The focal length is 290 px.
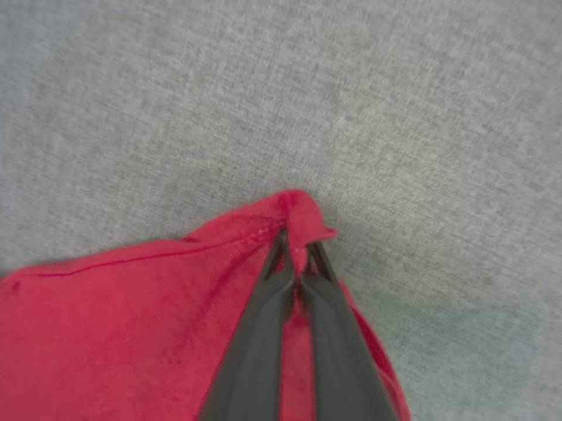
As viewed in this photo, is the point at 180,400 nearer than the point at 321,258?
No

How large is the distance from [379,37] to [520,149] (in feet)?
0.185

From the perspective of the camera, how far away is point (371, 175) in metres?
0.092

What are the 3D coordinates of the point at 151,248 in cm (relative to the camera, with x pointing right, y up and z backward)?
(-4.5, -1.3, -10.1)

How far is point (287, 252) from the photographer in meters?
0.085

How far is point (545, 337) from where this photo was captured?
98 millimetres

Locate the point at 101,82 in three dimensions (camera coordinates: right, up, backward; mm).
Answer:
(-59, 42, -93)

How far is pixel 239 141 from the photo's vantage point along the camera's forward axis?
0.305ft

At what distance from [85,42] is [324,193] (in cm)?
9.2

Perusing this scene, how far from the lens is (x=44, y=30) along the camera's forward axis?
0.092 meters

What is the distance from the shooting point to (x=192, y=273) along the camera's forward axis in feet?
0.320

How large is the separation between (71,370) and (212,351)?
5.7 centimetres

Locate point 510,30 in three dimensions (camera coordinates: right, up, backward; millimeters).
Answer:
(68, 54, -81)

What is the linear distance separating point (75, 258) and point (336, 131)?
107 millimetres

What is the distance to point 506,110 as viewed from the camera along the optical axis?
0.085m

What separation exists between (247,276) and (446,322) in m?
0.072

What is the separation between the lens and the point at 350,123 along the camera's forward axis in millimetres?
89

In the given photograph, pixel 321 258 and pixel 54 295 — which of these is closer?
pixel 321 258

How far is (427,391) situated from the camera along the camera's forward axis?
106 millimetres

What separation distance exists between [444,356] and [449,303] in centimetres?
2.1
